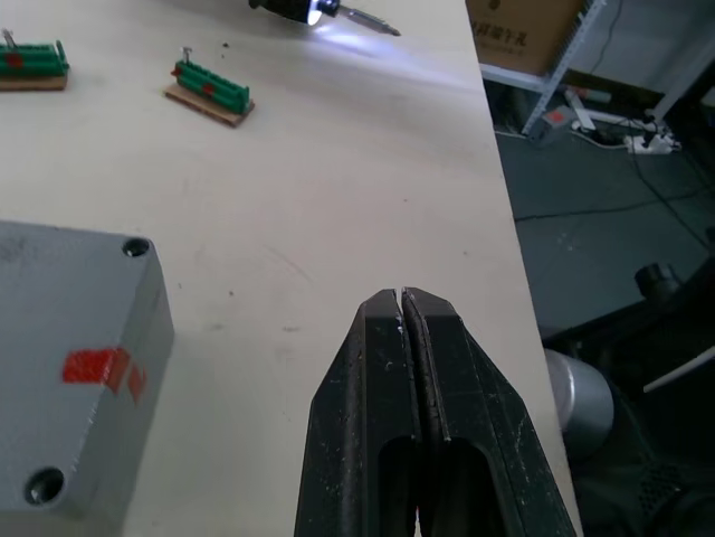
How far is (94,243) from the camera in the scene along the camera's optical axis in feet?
0.429

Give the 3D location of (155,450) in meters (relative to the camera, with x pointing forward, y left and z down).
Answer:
(0.149, 0.069, 0.062)

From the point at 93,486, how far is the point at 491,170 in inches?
10.65

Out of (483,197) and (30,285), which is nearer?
(30,285)

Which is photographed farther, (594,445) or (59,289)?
(594,445)

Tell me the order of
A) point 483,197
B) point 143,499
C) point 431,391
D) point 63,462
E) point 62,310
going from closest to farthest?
point 431,391
point 63,462
point 62,310
point 143,499
point 483,197

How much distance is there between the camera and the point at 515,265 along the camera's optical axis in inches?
9.69

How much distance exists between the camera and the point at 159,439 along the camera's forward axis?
15.1 centimetres

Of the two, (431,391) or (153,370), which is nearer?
(431,391)

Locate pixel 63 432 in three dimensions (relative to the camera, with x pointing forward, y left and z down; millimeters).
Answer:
(99, 67, 38)

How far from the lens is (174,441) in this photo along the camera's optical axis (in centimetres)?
15.2

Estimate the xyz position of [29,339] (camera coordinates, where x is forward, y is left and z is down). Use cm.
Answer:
(11.0, 8.3, 1.8)

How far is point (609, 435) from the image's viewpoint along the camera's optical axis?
12.51 inches

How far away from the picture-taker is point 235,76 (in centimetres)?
29.1

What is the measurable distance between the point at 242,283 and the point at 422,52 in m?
0.282

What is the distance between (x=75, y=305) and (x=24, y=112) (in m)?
0.176

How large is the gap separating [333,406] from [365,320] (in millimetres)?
18

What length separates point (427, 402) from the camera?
0.212 ft

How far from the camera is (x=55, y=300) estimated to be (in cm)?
11.8

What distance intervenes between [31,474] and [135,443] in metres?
0.045

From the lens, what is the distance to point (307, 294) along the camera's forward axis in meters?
0.202

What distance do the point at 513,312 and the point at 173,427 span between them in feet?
0.539

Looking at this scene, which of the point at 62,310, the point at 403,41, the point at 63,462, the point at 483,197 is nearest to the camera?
the point at 63,462
